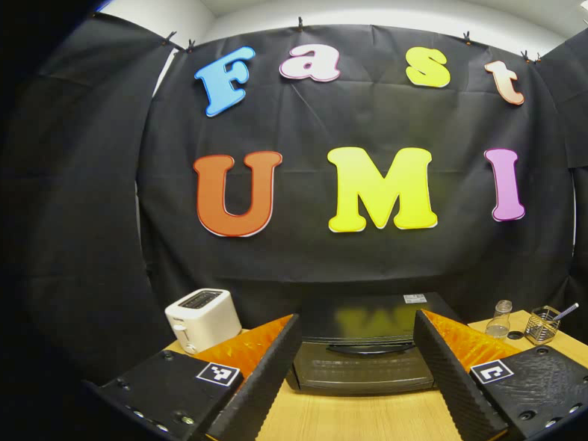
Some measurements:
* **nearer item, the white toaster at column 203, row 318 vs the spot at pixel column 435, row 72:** the white toaster at column 203, row 318
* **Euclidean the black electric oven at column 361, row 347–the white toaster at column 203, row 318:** 376 mm
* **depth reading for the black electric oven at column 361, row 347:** 296 mm
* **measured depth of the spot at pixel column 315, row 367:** 335 mm
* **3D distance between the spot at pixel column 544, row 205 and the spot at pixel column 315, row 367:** 904 mm
